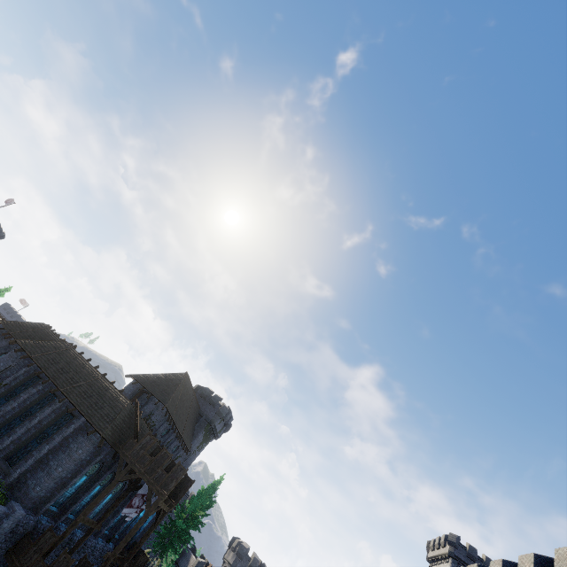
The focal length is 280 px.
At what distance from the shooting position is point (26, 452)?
2231cm

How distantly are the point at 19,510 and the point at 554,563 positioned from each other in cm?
3178

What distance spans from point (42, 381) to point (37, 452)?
6347mm

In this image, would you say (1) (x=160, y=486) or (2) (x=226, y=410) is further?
(2) (x=226, y=410)

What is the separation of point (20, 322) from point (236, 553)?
5176 centimetres

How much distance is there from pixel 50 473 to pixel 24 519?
9.15ft

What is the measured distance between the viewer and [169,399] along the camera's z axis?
3512cm

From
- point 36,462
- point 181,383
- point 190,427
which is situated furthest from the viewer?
point 190,427

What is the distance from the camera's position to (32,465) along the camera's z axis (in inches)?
843

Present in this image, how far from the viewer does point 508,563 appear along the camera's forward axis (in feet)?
54.9

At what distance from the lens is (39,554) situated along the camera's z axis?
19422mm

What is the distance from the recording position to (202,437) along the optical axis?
47.1m

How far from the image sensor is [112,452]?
1007 inches

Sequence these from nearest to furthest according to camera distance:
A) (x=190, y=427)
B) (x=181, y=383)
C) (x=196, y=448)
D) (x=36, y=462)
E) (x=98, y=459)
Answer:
(x=36, y=462) < (x=98, y=459) < (x=181, y=383) < (x=190, y=427) < (x=196, y=448)

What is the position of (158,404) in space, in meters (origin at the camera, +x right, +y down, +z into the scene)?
(-15.19, 14.65, 34.34)

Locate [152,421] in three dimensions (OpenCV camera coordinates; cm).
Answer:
(-1560, 1645, 3384)

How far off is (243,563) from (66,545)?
126ft

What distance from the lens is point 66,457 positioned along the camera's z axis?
22.1 meters

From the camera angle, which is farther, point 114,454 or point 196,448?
point 196,448

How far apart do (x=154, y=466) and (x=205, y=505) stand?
28.0 meters

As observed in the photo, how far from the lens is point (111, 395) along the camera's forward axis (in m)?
27.0

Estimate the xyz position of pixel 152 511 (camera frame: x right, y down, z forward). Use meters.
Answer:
(-9.87, 17.23, 21.41)

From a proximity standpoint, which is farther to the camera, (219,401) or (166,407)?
(219,401)
